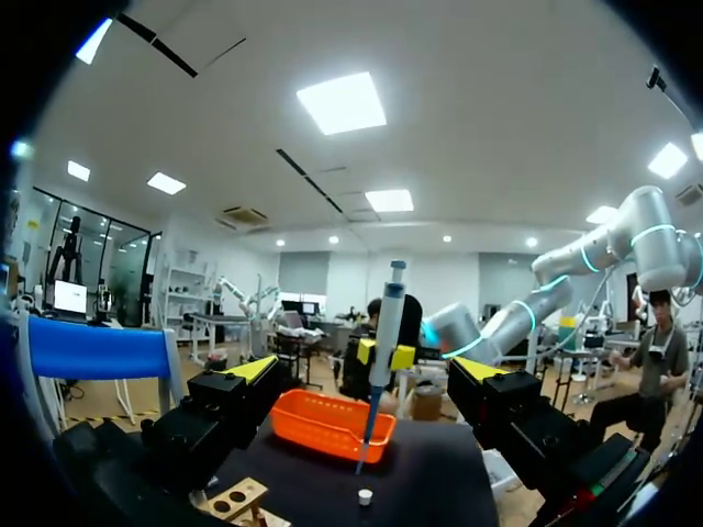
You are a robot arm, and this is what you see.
Q: Is the surface at (459, 91) nearer the camera than the pipette at (386, 320) is?
A: No
Q: Which is closer: the surface at (501, 240), the surface at (501, 146)?
A: The nearer one is the surface at (501, 146).
Q: Is the surface at (550, 184) farther from the camera than the surface at (414, 290), or is it the other way around?
A: the surface at (414, 290)
Q: how far is the surface at (501, 240) from the pipette at (386, 320) in real life
Give it in metres. Round it.
A: About 4.8 m apart.
Q: Say which is nearer to the lens: the surface at (167, 318) or the surface at (477, 245).
A: The surface at (167, 318) is the nearer one.
